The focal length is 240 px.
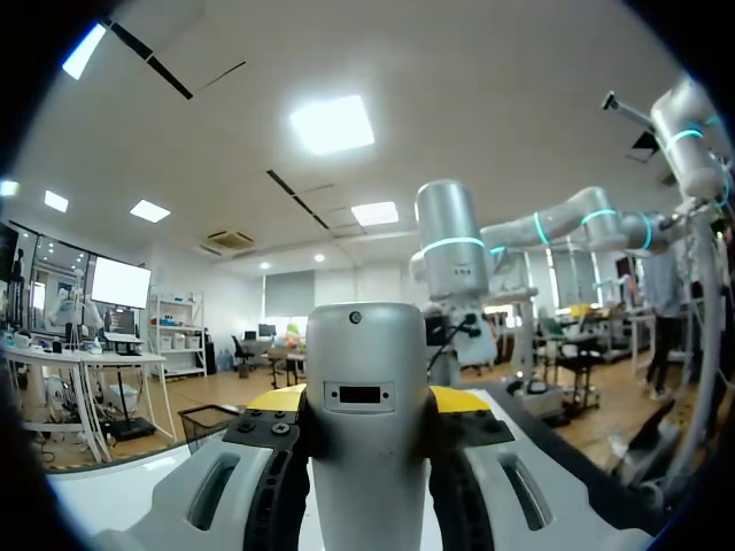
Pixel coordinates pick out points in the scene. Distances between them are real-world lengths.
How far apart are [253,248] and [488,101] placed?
179.42 inches

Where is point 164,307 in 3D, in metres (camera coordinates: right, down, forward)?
(-3.948, 0.445, 3.343)

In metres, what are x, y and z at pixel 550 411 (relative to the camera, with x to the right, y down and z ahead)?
(1.524, 1.100, 1.458)

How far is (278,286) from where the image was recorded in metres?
5.556

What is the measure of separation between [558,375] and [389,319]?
344.3 centimetres

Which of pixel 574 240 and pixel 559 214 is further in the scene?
pixel 574 240

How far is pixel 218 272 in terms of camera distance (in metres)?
4.758

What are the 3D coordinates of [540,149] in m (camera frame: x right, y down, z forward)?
(1.840, -1.475, 1.905)

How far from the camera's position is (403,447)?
7.5cm

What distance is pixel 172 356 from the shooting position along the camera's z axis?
126.75 inches

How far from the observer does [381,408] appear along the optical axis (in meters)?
0.077

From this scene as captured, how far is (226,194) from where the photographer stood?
2.520 m

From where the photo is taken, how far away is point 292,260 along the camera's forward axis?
4.937 m

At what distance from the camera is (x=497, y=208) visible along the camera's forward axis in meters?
3.291

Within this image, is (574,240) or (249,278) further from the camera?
(249,278)

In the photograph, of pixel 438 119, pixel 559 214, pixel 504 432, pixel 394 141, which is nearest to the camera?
pixel 504 432

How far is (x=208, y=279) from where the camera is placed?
4460 millimetres

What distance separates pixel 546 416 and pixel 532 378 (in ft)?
1.483

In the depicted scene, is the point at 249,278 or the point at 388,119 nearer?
the point at 388,119

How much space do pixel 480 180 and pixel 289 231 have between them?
119.46 inches

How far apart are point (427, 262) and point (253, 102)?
2006 millimetres

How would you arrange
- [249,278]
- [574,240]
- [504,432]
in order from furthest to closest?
1. [249,278]
2. [574,240]
3. [504,432]

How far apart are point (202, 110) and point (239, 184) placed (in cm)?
117.4
